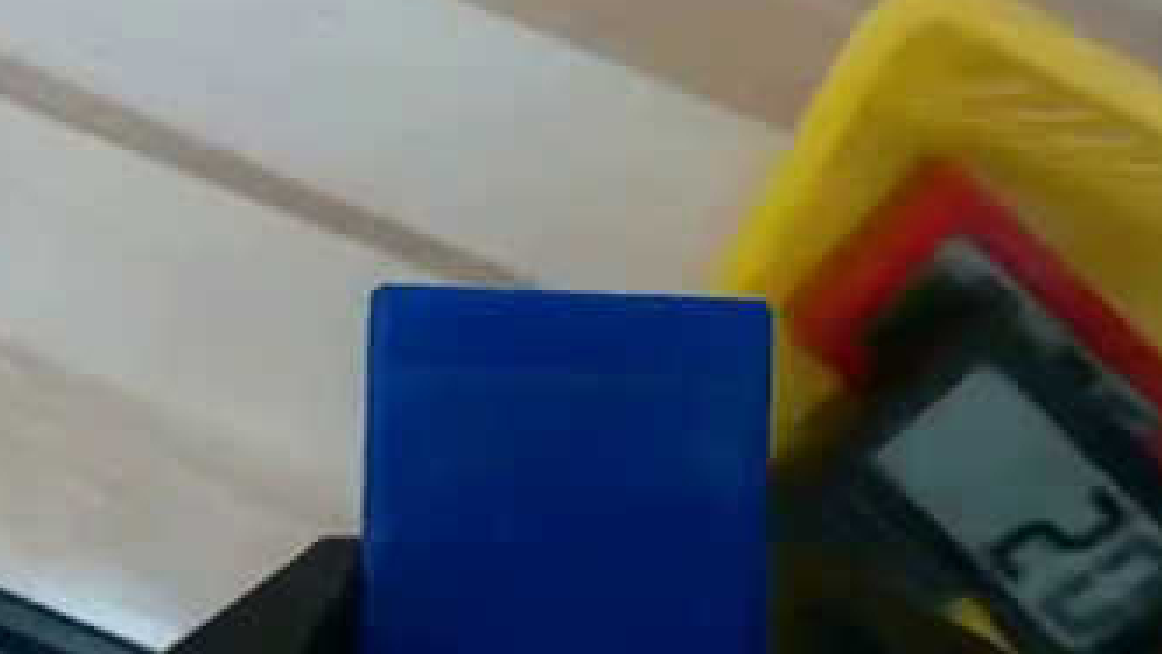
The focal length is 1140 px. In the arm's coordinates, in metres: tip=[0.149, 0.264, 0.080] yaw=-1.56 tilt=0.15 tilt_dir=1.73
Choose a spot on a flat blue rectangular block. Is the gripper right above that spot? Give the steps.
Flat blue rectangular block: pixel (561, 631)
Spot straight below the gripper: (571, 587)
Offset right in the picture: about 0.000 m
Offset up in the picture: about 0.006 m, ignoring height (the point only appears below the landing spot because of the viewpoint)
Picture right, in the arm's axes = (cos(yaw), sin(yaw)) = (cos(-1.56), sin(-1.56)) = (0.011, -1.000)
Picture up, in the arm's axes = (-sin(yaw), cos(yaw)) = (1.000, 0.011)
Move = offset right * picture right + offset up * picture up = 0.000 * (0.011, -1.000) + 0.006 * (1.000, 0.011) = (0.006, 0.000) m
Target = tip + move = (0.149, 0.264) + (0.006, 0.000) = (0.155, 0.264) m
Length of the move = sqrt(0.006^2 + 0.000^2) = 0.006 m
Lined up (within 0.02 m)? 0.006 < 0.02, so yes
